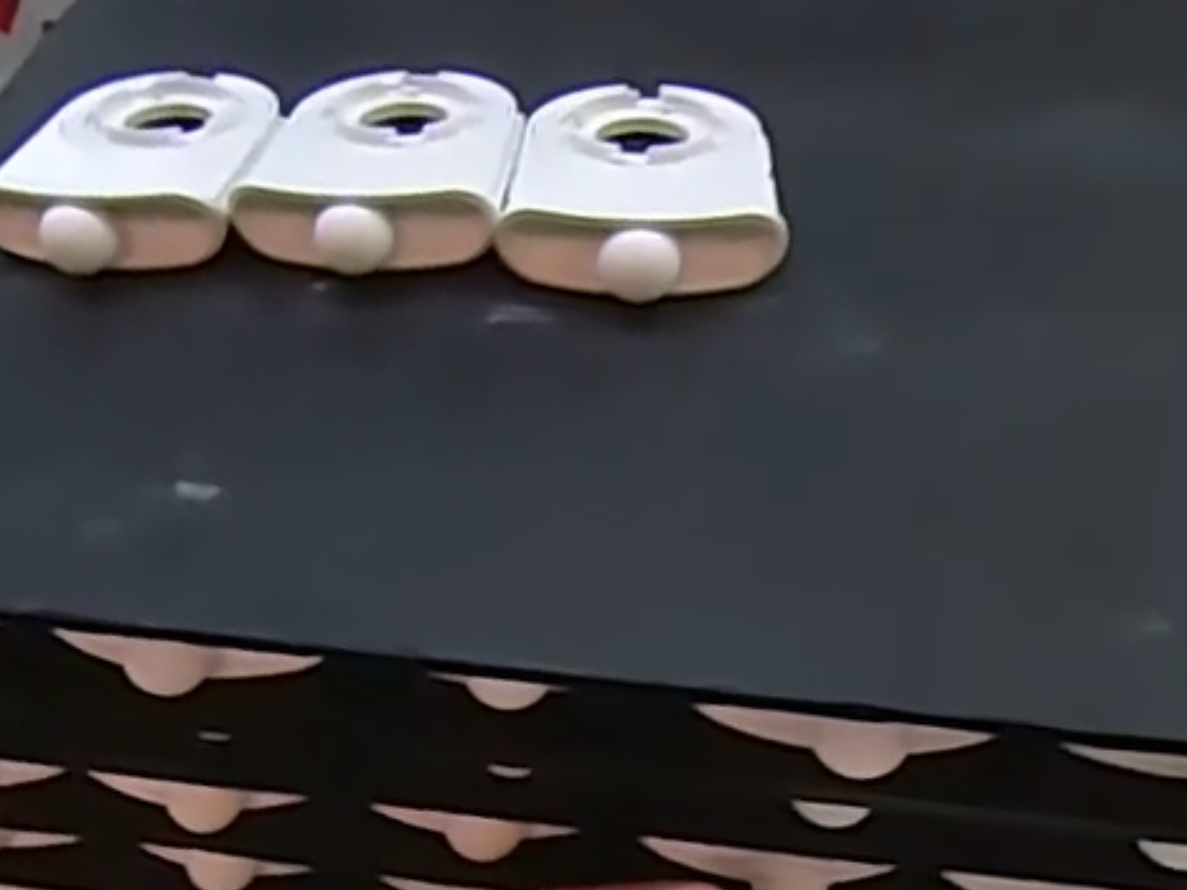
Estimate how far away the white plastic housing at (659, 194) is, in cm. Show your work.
Edges: (495, 228), (788, 227)
Actual size ≈ 6.5 cm
Apparent size = √((788 − 495)² + (228 − 227)²) = 293 px
Focal length ≈ 1420 px
Distance = focal length × actual size / apparent size = 1420 × 6.5 / 293 = 31.5 cm
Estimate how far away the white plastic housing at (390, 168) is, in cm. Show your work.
Edges: (238, 179), (510, 179)
Actual size ≈ 6.3 cm
Apparent size = 510 − 238 = 272 px
Distance = focal length × actual size / apparent size = 1420 × 6.3 / 272 = 32.9 cm
